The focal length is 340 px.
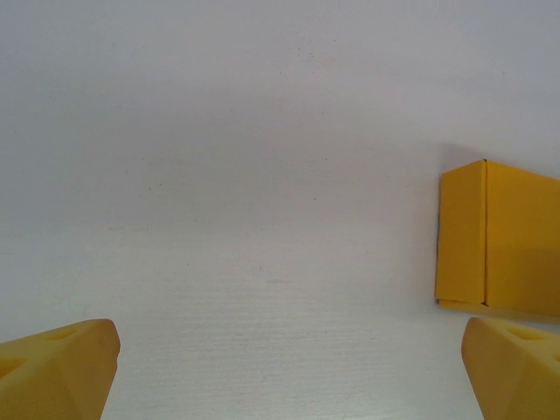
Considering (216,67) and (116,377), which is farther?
(216,67)

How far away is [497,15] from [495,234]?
25.3 centimetres

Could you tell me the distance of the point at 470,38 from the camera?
1.065 feet

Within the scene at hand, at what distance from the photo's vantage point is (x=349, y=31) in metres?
0.28

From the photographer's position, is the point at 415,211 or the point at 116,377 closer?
the point at 116,377

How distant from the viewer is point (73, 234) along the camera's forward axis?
0.658ft

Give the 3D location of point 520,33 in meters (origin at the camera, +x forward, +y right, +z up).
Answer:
(0.346, 0.247, 0.179)

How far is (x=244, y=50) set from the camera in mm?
255

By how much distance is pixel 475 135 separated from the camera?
0.994ft

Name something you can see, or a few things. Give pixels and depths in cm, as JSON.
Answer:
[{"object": "paper box", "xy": [503, 250], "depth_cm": 22.4}]

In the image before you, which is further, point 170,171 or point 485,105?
point 485,105

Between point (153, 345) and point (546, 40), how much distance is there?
46.3 cm

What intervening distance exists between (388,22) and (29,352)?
1.101 ft

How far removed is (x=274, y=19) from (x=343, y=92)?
0.08 meters

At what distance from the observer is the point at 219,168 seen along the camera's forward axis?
0.23m

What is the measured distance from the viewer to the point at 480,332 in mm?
85

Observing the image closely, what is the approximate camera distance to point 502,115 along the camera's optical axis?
31.7cm

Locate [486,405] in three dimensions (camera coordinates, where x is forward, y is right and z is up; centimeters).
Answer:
(8.4, 5.2, -4.8)
